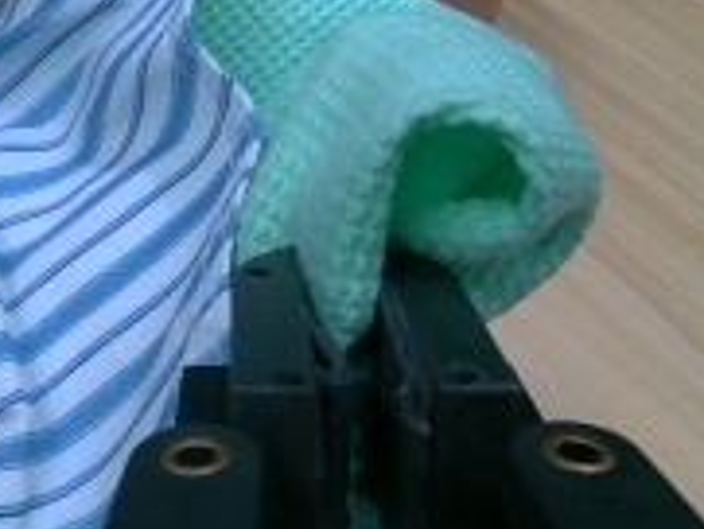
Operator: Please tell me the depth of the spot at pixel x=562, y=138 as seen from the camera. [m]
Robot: About 0.096 meters from the camera.
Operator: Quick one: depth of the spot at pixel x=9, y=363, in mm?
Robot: It's about 108 millimeters away.
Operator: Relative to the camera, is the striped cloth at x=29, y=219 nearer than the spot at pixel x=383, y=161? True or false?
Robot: False
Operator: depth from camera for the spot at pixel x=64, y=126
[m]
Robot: Around 0.144 meters.
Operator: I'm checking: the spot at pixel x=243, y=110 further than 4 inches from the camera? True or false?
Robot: True
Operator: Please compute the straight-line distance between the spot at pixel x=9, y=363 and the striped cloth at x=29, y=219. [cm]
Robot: It comes to 3.2 centimeters.
